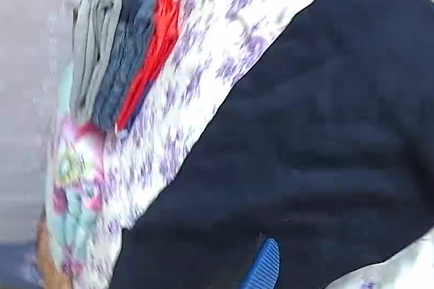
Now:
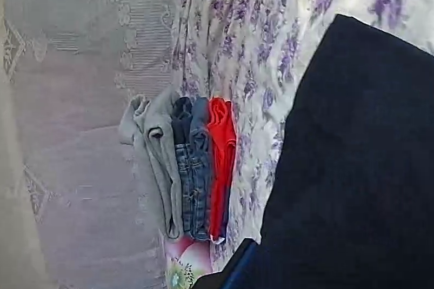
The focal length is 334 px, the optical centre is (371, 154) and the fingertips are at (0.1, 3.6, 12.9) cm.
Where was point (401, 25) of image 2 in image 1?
out of view
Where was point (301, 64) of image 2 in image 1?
out of view
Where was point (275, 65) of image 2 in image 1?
out of view
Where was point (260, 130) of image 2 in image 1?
[219, 28]
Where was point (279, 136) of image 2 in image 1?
[245, 35]
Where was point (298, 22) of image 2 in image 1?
out of view
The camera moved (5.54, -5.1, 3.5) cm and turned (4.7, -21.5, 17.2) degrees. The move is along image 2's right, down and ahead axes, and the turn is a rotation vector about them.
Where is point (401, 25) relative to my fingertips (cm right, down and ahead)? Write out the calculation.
In image 1: out of view, so can't triangulate
Depth by eye ~ 15.2 cm
Right of the camera ~ 1.5 cm
Down from the camera ~ -6.2 cm
Offset = (right, down, depth) - fingertips = (1.5, -6.2, 15.2) - (0.1, 3.6, 12.9) = (1.4, -9.8, 2.3) cm
Between the fingers? no
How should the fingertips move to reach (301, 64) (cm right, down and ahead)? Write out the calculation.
In image 1: out of view, so can't triangulate
Depth by eye ~ 26.5 cm
Right of the camera ~ -5.8 cm
Down from the camera ~ -7.5 cm
Offset = (right, down, depth) - fingertips = (-5.8, -7.5, 26.5) - (0.1, 3.6, 12.9) = (-5.9, -11.1, 13.6) cm
Between the fingers? no
